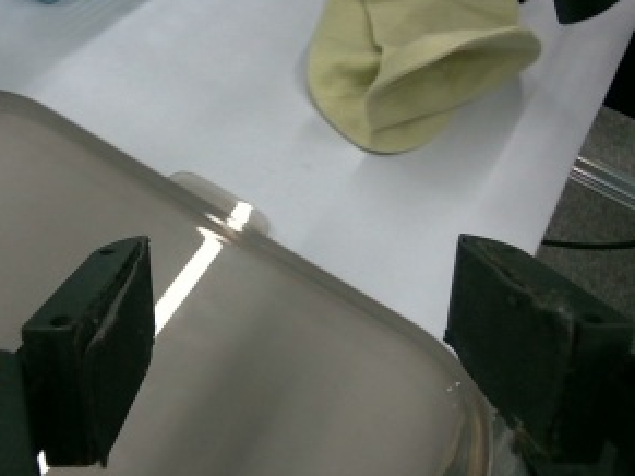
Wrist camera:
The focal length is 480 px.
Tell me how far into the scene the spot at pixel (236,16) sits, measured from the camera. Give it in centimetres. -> approximately 23.6 centimetres
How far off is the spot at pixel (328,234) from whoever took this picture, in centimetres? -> approximately 18.1 centimetres
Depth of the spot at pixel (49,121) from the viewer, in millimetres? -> approximately 181 millimetres
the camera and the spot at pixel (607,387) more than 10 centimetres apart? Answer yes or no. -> no
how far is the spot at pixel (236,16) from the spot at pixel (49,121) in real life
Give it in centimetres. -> approximately 10.9 centimetres
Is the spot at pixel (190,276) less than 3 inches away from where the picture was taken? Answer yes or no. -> no
